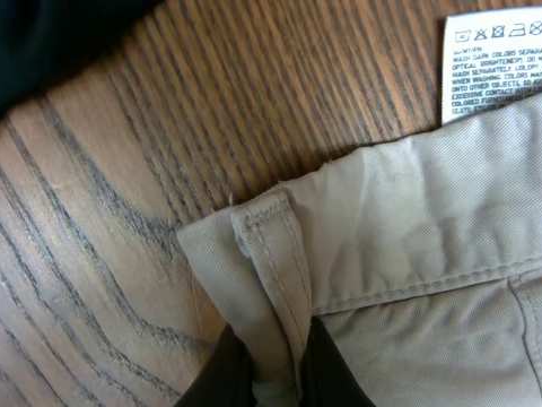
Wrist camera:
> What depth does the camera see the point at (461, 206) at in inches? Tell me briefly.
I'd estimate 3.8 in.
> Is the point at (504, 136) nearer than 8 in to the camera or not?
yes
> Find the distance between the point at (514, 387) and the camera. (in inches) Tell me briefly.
Estimated at 4.2 in.
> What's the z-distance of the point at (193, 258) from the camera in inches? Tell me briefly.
Looks like 3.7 in.
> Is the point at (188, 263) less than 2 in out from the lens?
no
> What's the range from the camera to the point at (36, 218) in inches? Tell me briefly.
3.7 in from the camera.
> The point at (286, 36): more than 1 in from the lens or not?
yes
